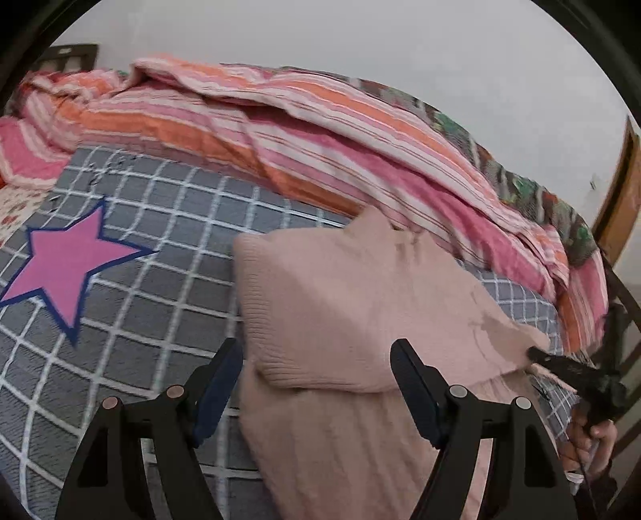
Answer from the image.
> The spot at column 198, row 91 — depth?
Looking through the camera, the spot at column 198, row 91 is about 0.236 m away.
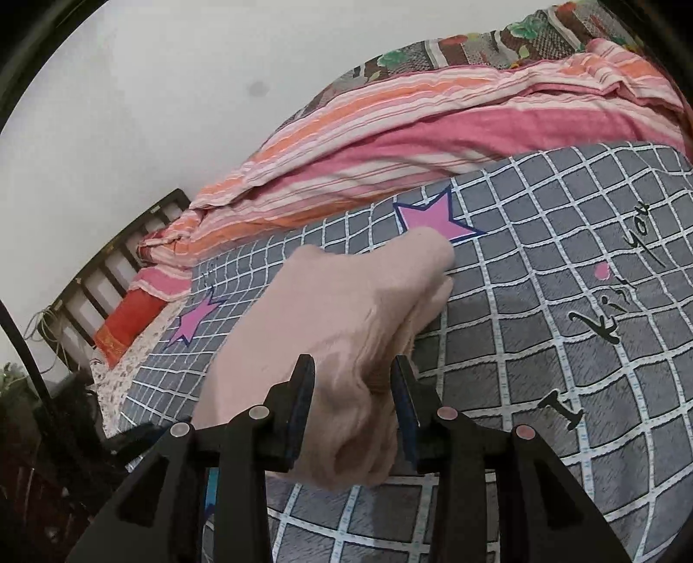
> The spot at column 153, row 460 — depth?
Looking through the camera, the spot at column 153, row 460 is about 0.051 m away.
